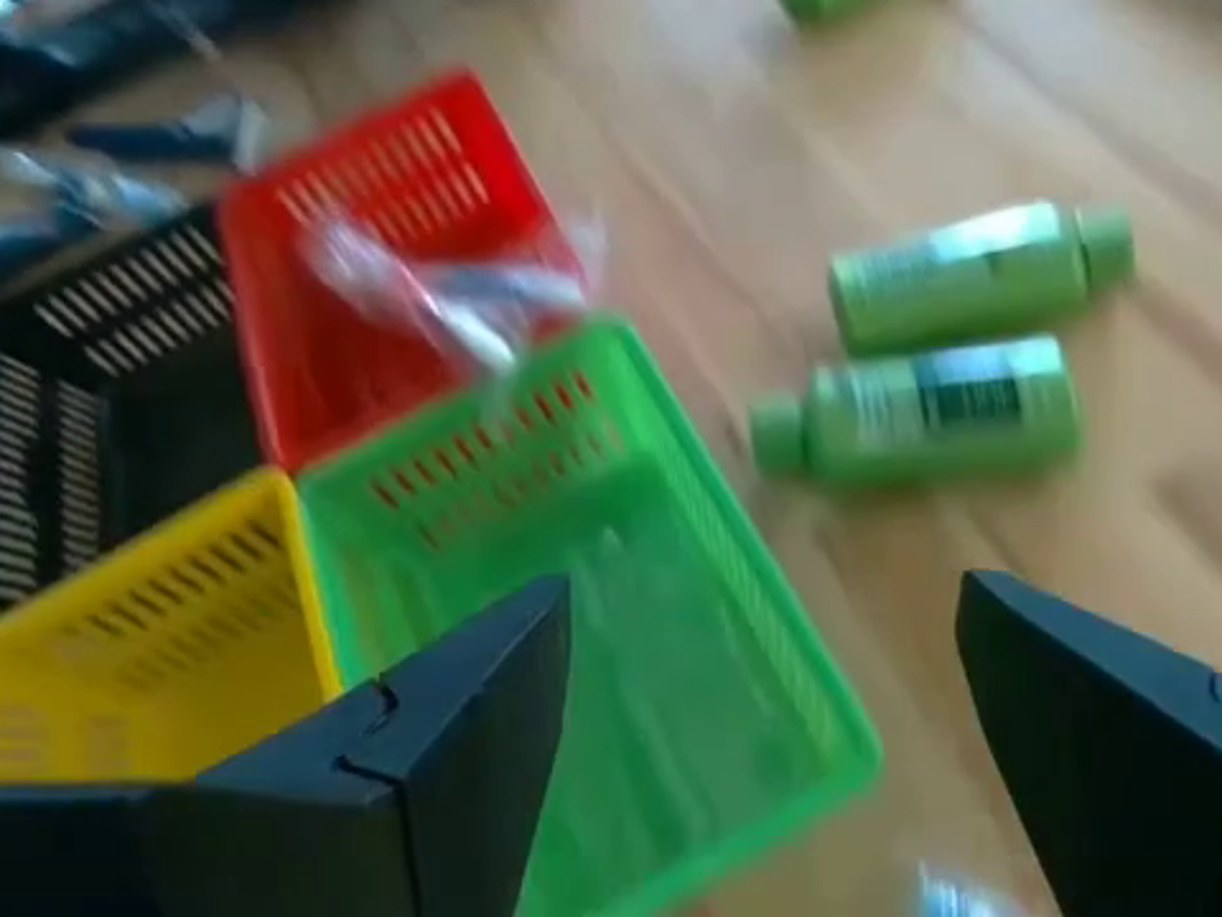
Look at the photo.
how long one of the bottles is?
Roughly 96 mm
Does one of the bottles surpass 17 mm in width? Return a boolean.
True
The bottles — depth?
Roughly 252 mm
